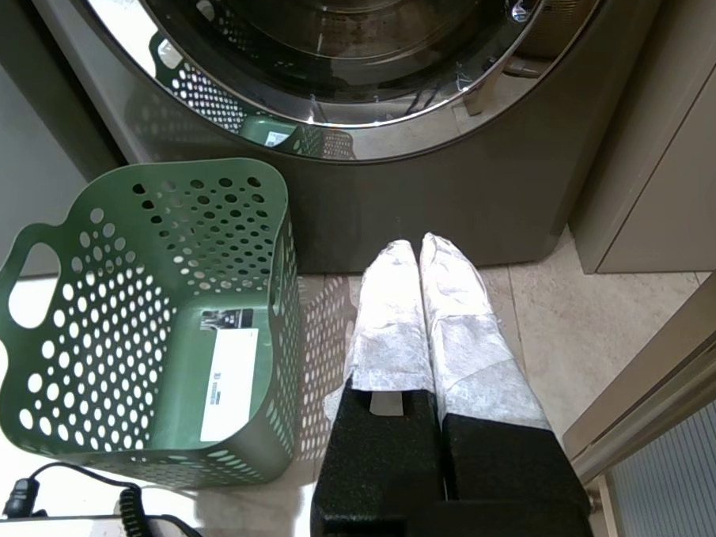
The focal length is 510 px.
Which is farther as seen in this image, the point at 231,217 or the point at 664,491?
the point at 231,217

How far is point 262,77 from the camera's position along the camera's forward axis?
0.593 metres

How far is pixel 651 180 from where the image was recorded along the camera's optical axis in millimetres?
691

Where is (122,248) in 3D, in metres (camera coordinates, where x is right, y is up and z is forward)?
(-0.336, 0.028, 0.741)

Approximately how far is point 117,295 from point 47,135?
0.234 metres

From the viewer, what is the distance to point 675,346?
0.450 meters

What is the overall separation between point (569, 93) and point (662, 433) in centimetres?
39.1

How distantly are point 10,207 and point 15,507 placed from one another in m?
0.467

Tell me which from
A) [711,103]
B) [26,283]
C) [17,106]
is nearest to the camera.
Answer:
[711,103]

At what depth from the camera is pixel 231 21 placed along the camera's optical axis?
56.1cm

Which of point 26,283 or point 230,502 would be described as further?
point 26,283

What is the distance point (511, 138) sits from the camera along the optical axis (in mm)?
659

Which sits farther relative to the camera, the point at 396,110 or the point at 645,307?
the point at 645,307

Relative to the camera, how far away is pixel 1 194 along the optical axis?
0.783m

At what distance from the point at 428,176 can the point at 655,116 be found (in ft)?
0.972

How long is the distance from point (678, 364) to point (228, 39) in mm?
562

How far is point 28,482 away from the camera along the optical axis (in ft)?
1.855

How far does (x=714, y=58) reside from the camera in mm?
537

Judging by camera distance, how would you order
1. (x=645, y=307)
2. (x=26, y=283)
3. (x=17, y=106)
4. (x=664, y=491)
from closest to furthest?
(x=664, y=491), (x=17, y=106), (x=645, y=307), (x=26, y=283)

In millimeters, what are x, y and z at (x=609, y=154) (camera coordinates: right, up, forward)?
(374, 169, 745)

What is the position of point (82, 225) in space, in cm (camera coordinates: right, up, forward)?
(-35.0, 5.6, 66.2)

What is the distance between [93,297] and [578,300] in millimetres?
751

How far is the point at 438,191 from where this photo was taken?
742 mm
